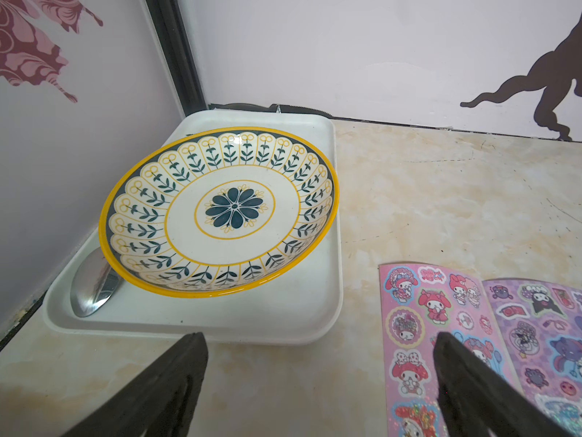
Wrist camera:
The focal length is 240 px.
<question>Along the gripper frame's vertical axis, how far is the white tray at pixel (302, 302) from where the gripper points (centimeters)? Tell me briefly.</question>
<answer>Move 5.2 centimeters down.</answer>
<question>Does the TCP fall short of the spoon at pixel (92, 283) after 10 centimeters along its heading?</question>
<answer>no</answer>
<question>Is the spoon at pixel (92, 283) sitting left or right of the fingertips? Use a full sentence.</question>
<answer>To bring the tool in line with the spoon at pixel (92, 283), nudge it left.</answer>
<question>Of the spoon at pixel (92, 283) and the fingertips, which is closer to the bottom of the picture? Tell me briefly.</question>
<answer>The fingertips are closer to the bottom edge than the spoon at pixel (92, 283).</answer>
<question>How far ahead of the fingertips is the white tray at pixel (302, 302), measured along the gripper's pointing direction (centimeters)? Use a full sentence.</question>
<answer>The axial distance from the jaws to the white tray at pixel (302, 302) is 7.1 centimeters.</answer>
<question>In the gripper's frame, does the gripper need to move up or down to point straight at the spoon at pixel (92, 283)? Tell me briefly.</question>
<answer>It's down.</answer>
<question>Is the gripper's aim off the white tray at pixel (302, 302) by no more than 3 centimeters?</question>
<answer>no</answer>
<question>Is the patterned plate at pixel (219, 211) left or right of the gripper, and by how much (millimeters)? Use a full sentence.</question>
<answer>The left-right offset of the patterned plate at pixel (219, 211) with respect to the end effector is 91 millimeters to the left.</answer>
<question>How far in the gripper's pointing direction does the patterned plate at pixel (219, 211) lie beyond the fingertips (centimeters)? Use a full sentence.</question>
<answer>Counting only the direction the gripper points, the patterned plate at pixel (219, 211) is ahead of the jaw tips by 14.6 centimeters.</answer>
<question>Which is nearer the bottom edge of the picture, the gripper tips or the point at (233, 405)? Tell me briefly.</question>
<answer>The point at (233, 405) is nearer the bottom of the picture than the gripper tips.</answer>
